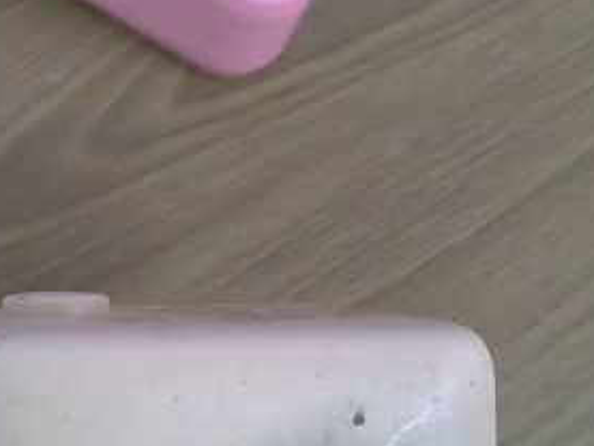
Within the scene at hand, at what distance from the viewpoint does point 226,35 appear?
0.188 metres

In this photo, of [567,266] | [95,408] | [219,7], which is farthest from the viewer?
[567,266]

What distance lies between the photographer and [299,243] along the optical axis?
0.196m

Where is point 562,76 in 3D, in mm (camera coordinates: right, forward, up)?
(66, 222, 36)

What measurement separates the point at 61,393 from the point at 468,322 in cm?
13.9

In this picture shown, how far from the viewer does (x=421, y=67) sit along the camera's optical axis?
0.216 metres

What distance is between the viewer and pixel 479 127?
0.213 m

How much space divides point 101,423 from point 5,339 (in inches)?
0.46

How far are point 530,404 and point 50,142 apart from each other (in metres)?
0.125

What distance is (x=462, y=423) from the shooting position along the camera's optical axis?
8.0 cm

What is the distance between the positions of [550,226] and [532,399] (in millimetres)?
42

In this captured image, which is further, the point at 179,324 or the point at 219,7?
the point at 219,7

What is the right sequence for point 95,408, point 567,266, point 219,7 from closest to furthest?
1. point 95,408
2. point 219,7
3. point 567,266

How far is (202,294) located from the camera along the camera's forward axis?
0.188 metres

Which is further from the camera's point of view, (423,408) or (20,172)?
(20,172)

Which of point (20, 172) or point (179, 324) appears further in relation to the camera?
point (20, 172)

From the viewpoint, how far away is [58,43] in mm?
202

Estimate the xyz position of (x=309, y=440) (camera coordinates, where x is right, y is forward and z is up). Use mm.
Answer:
(1, 76, -20)

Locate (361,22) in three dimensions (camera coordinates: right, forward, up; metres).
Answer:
(0.015, 0.217, 0.049)

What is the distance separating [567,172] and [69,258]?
121 mm

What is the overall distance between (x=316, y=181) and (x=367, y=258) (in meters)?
0.022

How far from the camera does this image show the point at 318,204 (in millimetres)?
200

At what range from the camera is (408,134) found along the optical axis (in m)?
0.210
